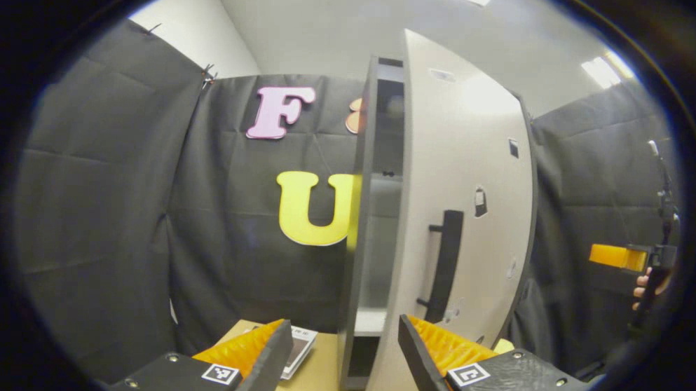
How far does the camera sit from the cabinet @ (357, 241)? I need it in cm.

about 37.2 cm

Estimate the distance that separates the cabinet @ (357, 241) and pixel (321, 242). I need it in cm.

about 54.2 cm

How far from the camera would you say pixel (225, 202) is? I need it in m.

about 0.907 m

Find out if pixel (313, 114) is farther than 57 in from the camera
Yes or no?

no

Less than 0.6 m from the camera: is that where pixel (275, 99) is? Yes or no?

no

